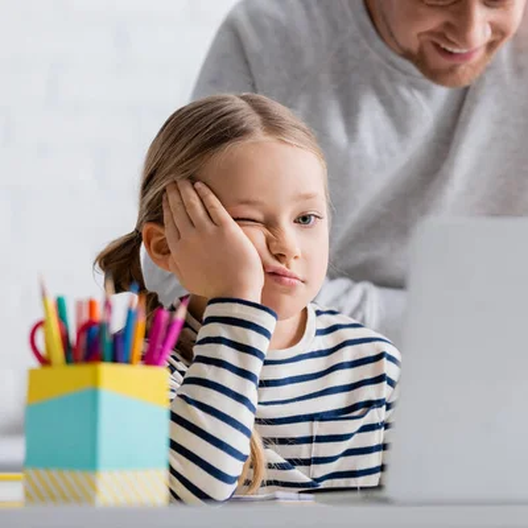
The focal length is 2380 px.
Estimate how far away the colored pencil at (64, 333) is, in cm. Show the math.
Edge pixels: (60, 295), (69, 363)
Real size parallel to the image plane ≈ 5.2 cm
Apparent size = √((69 − 60)² + (363 − 295)²) = 69 px
Depth = focal length × real size / apparent size = 2380 × 5.2 / 69 = 179.4 cm
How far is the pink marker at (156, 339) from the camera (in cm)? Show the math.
Edge pixels: (163, 307), (149, 364)
Real size parallel to the image plane ≈ 4.5 cm
Apparent size = √((163 − 149)² + (364 − 307)²) = 59 px
Depth = focal length × real size / apparent size = 2380 × 4.5 / 59 = 181.5 cm
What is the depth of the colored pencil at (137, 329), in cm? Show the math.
Edge pixels: (143, 295), (136, 364)
Real size parallel to the image plane ≈ 5.1 cm
Apparent size = √((143 − 136)² + (364 − 295)²) = 69 px
Depth = focal length × real size / apparent size = 2380 × 5.1 / 69 = 175.9 cm
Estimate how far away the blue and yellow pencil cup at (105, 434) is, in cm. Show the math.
Edge pixels: (24, 434), (168, 434)
Real size parallel to the image plane ≈ 10.5 cm
Apparent size = 168 − 24 = 144 px
Depth = focal length × real size / apparent size = 2380 × 10.5 / 144 = 173.5 cm
